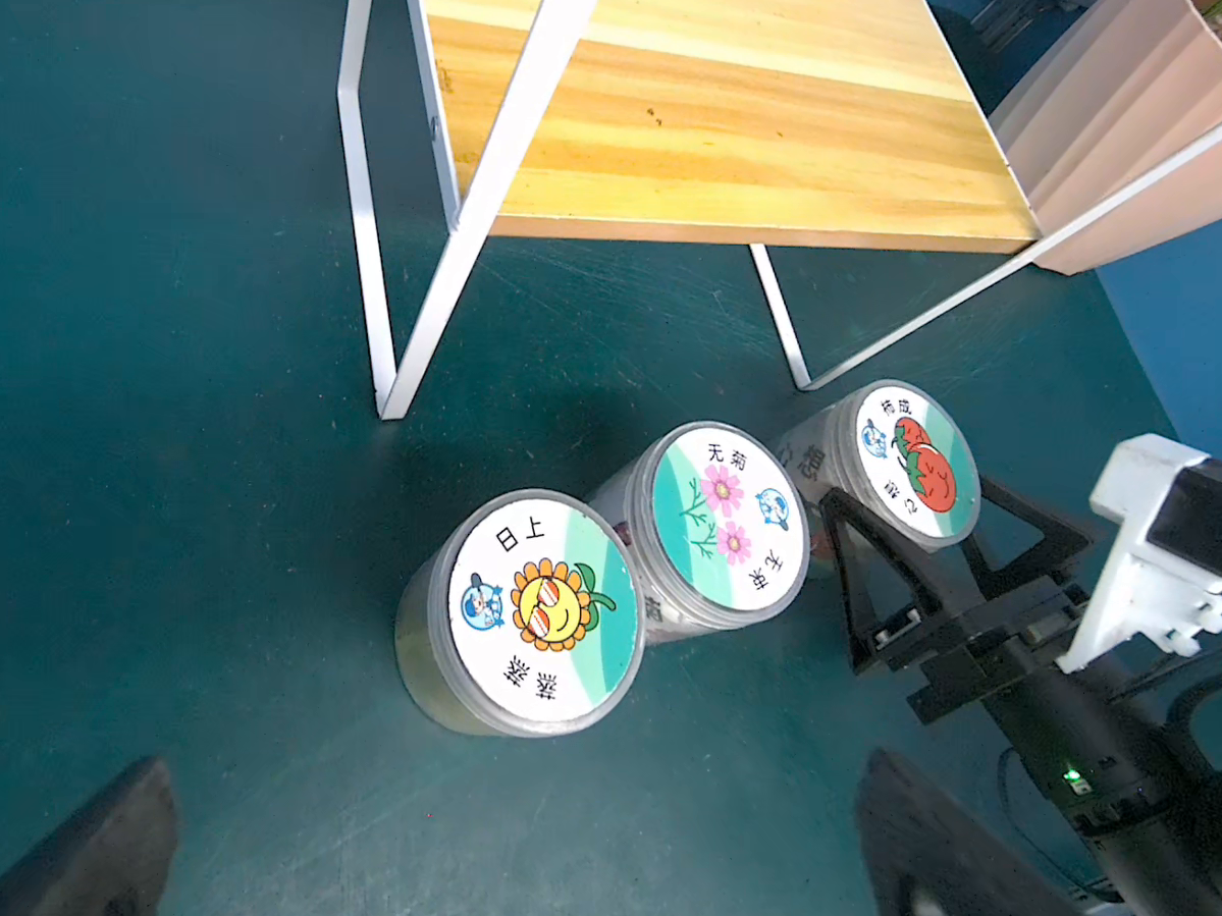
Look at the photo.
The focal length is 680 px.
Measured across, the sunflower lid at (x=540, y=579) comes to seven centimetres.
The scene depth at the sunflower lid at (x=540, y=579) is twenty-five centimetres.
